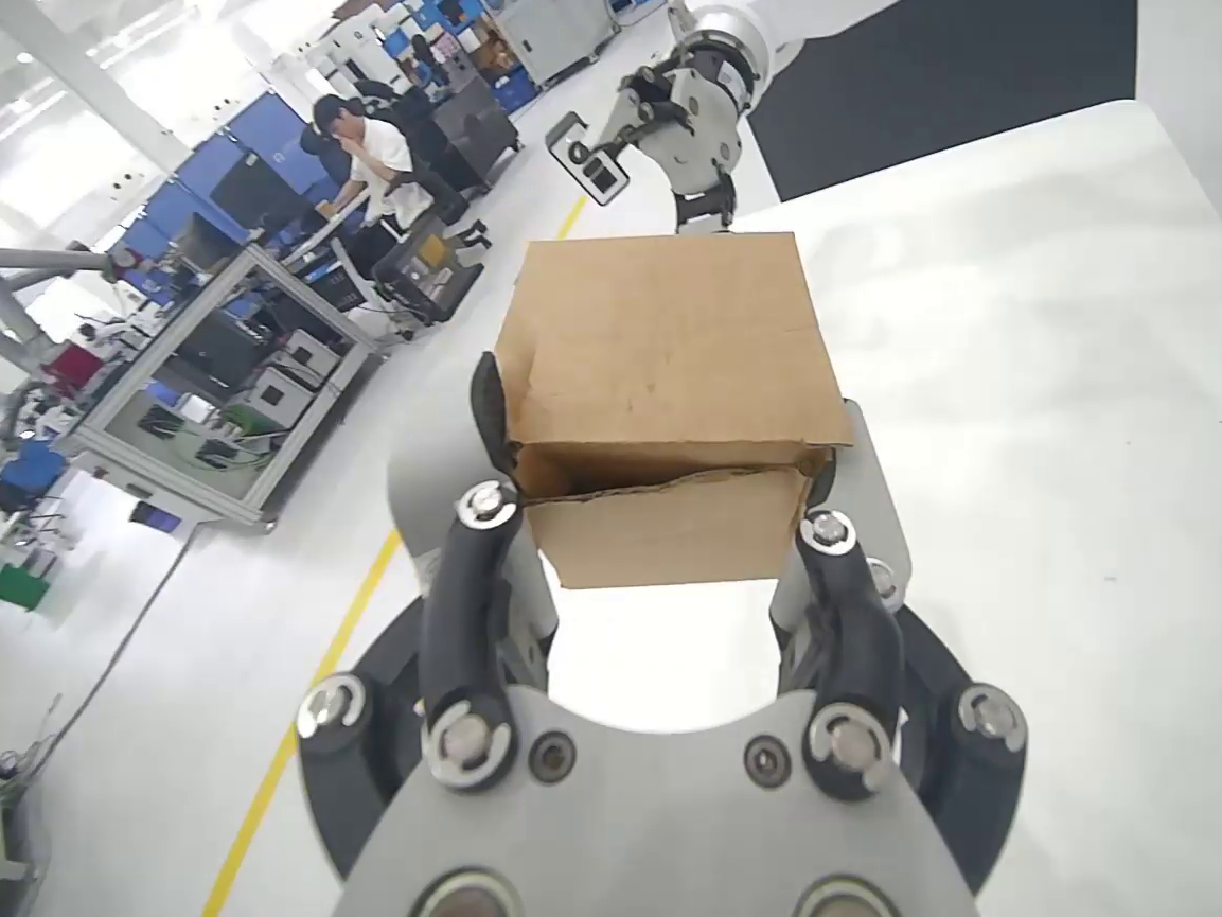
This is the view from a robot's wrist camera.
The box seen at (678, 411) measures 7.3 cm across.
